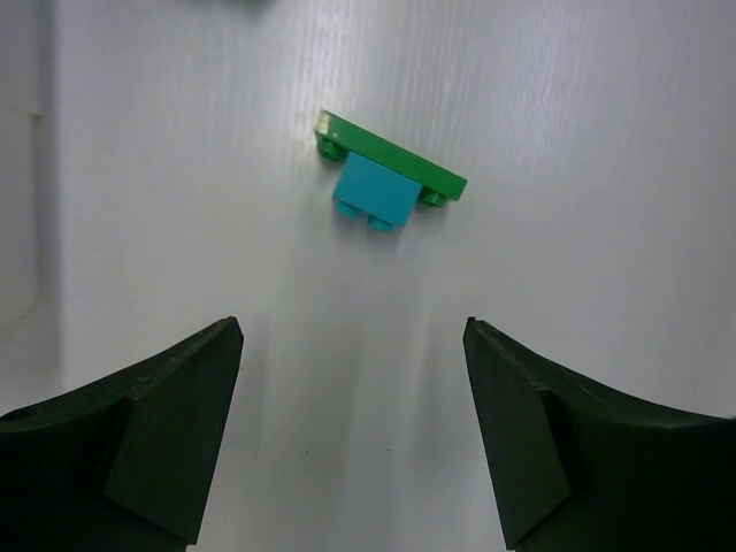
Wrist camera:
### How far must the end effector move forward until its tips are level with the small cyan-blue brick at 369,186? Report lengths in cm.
6.0 cm

